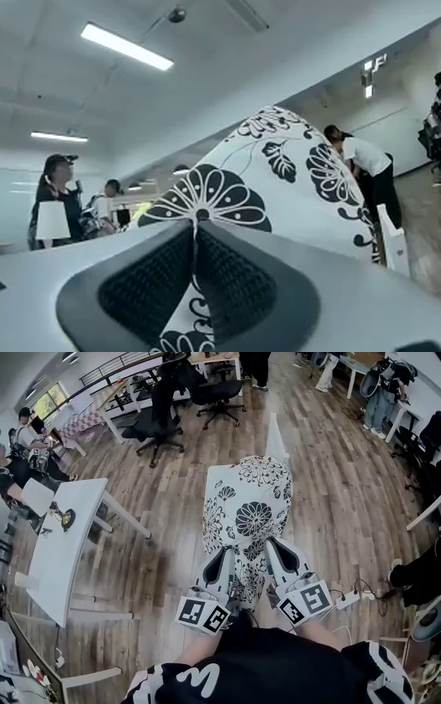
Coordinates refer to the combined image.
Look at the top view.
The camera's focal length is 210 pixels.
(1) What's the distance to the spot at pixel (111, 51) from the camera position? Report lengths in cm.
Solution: Around 269.5 cm
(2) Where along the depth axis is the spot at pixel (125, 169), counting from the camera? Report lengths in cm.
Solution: Around 512.1 cm
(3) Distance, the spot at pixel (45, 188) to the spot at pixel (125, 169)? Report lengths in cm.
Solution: Around 406.9 cm
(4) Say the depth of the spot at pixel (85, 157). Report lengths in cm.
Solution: Around 493.9 cm
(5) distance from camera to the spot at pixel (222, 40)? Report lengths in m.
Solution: Around 3.069 m
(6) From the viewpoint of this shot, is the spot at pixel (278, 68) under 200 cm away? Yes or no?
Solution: No
